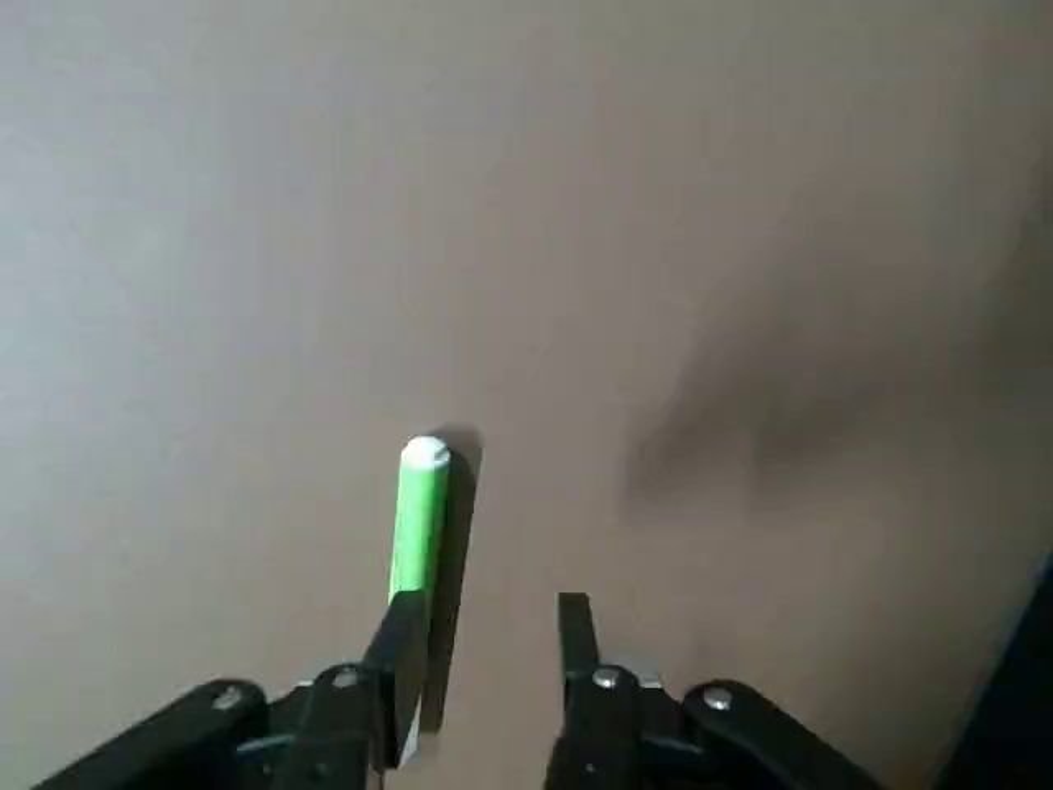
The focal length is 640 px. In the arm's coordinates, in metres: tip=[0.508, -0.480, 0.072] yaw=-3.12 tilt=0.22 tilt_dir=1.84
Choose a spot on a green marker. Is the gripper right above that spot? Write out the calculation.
Green marker: pixel (420, 529)
Spot straight below the gripper: (493, 496)
Offset right in the picture ≈ -0.023 m
Offset up in the picture ≈ -0.006 m
Picture right, in the arm's axes = (cos(yaw), sin(yaw)) = (cos(-3.12), sin(-3.12)) = (-1.000, -0.022)
Picture up, in the arm's axes = (-sin(yaw), cos(yaw)) = (0.022, -1.000)
Move = offset right × picture right + offset up × picture up = -0.023 × (-1.000, -0.022) + (-0.006) × (0.022, -1.000) = (0.023, 0.007) m
Goal = tip + move = (0.508, -0.480) + (0.023, 0.007) = (0.531, -0.473) m
Distance to move = √(0.023² + 0.007²) = 0.024 m
Lined up (within 0.02 m)? 0.024 ≥ 0.02, so no
